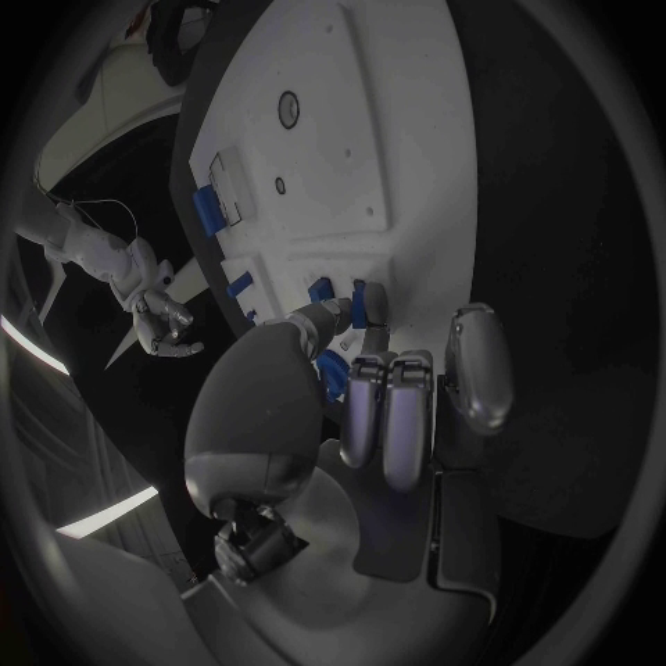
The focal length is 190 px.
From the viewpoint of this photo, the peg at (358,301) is 5.0 inches away.
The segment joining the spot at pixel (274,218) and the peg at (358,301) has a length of 4.5 inches.
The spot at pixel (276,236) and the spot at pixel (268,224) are 0.6 inches apart.
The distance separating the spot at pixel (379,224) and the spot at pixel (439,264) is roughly 1.6 inches.
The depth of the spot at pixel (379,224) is 4.0 inches.
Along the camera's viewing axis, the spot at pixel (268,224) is 7.1 inches out.
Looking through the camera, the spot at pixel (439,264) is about 3.9 inches away.
